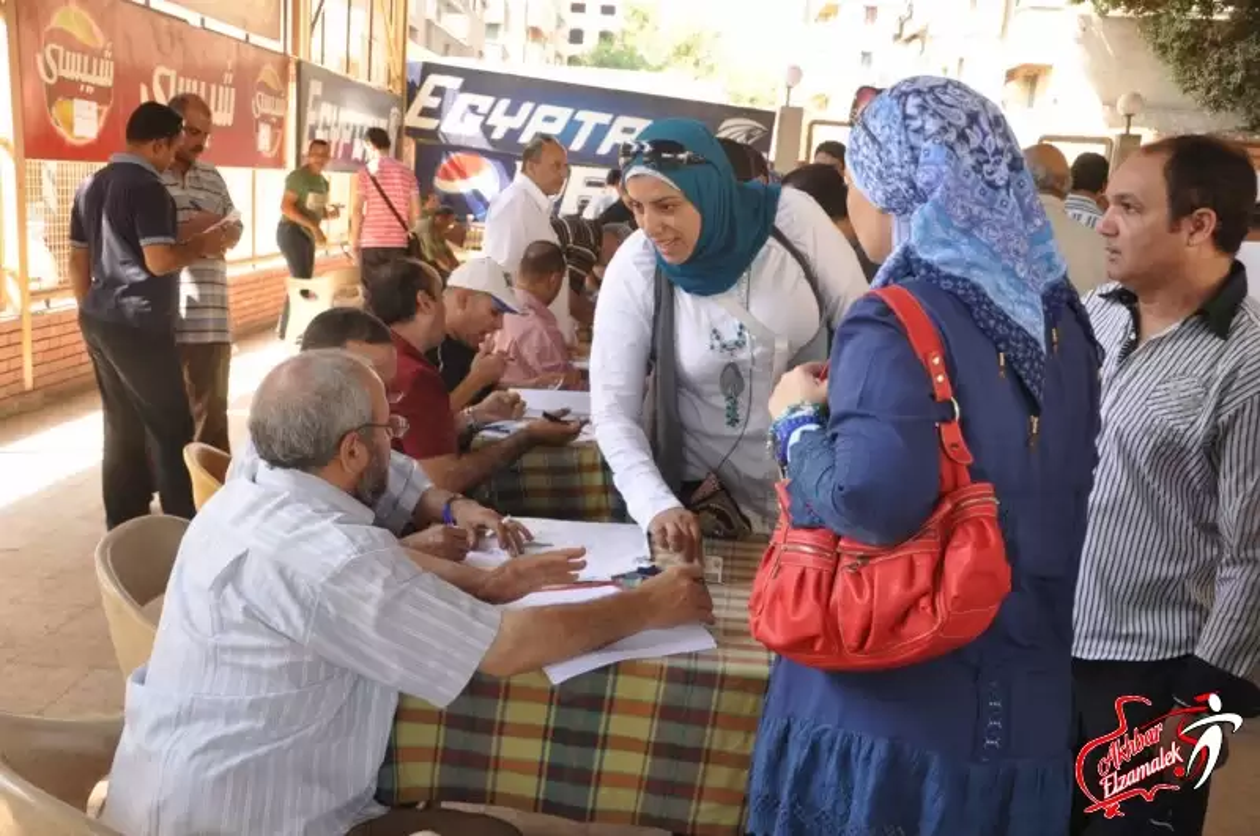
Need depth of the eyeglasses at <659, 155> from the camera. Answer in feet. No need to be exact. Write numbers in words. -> Nine feet.
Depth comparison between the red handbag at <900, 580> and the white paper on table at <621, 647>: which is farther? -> The white paper on table.
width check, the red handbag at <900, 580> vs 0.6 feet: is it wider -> Yep.
